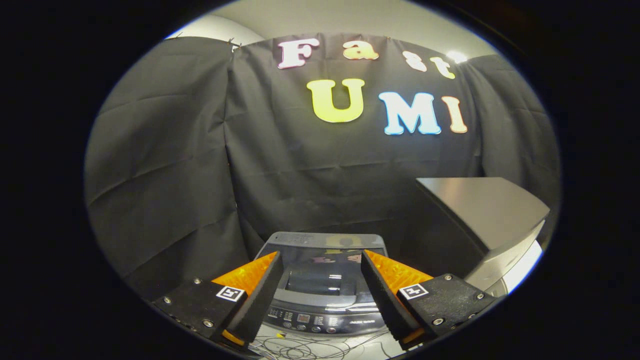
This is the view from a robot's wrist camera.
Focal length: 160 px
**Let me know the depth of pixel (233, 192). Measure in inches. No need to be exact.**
27 in

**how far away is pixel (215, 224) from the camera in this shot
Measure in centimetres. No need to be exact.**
60 cm

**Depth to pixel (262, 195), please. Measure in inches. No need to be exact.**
28 in

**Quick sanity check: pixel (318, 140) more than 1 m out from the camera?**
no

